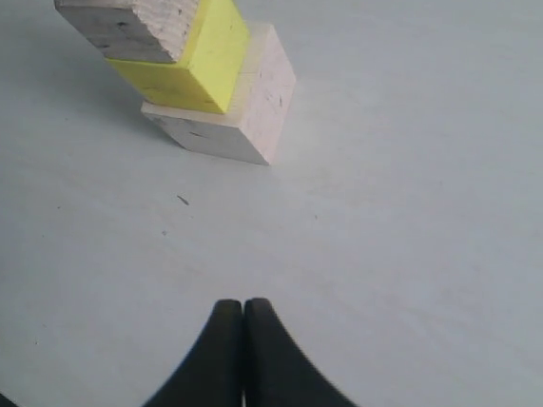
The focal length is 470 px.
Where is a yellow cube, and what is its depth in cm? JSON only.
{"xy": [199, 82], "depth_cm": 27.6}
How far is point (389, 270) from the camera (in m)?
0.329
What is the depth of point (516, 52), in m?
0.336
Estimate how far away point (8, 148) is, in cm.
49.0
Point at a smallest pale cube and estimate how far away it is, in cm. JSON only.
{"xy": [243, 134], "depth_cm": 32.1}
